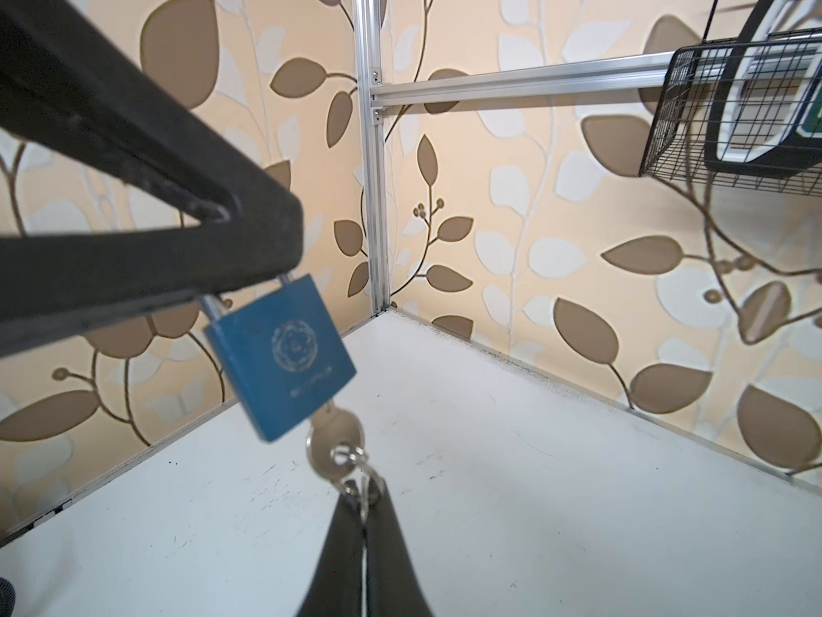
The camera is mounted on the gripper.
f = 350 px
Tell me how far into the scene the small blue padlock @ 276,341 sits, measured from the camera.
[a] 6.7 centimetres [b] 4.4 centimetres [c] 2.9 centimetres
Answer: [a]
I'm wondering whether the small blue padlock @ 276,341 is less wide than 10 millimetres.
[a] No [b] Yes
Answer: [a]
